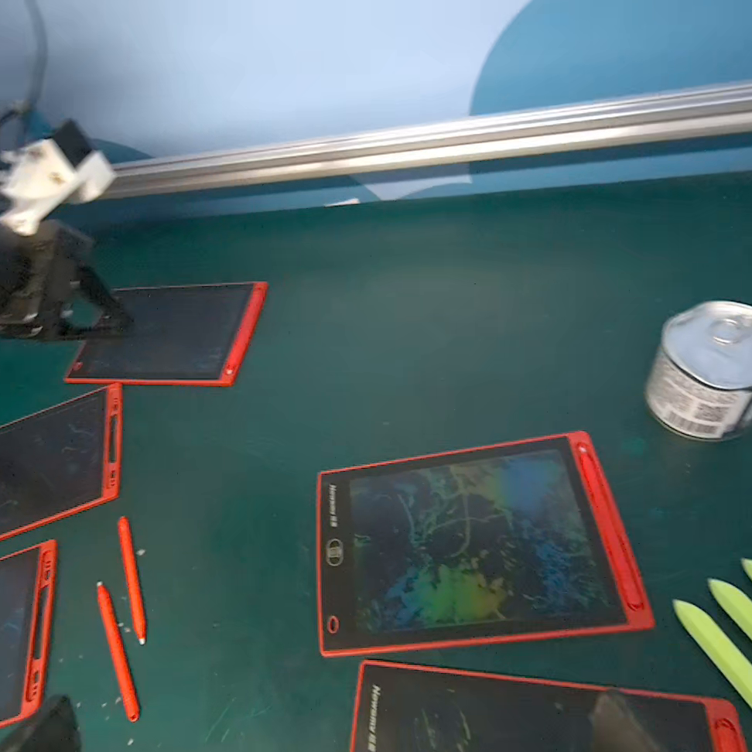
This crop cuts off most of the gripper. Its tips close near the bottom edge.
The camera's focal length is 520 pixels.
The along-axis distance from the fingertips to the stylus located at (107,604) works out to 27.4 centimetres.
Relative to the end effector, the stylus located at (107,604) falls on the left.
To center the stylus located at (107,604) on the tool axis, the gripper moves 18.7 centimetres left and 23.2 centimetres down.
